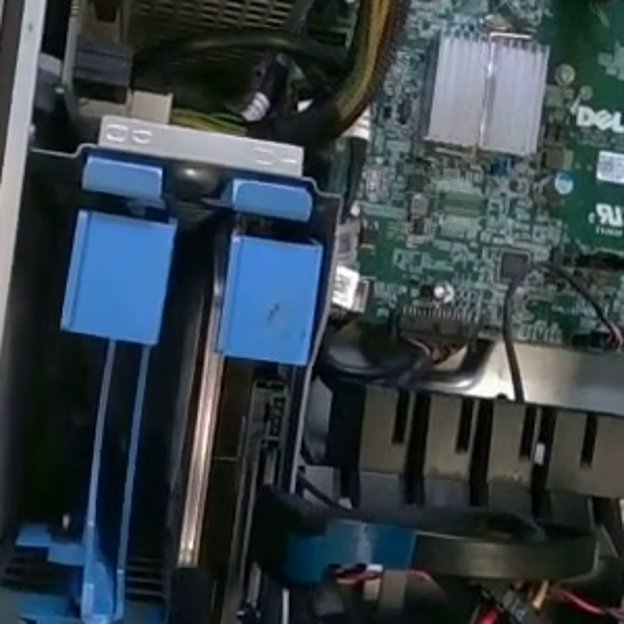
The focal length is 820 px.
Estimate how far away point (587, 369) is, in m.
0.34
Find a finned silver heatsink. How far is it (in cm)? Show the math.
Position in the image: (489, 82)
Edge pixels: (430, 86), (544, 100)
Apparent span = sqrt((544 - 430)**2 + (100 - 86)**2) = 115 px
Physical span ~ 4.4 cm
Distance = focal length * physical span / apparent span = 820 * 4.4 / 115 = 31.4 cm
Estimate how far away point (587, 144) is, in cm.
32.8
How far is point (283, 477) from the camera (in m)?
0.19
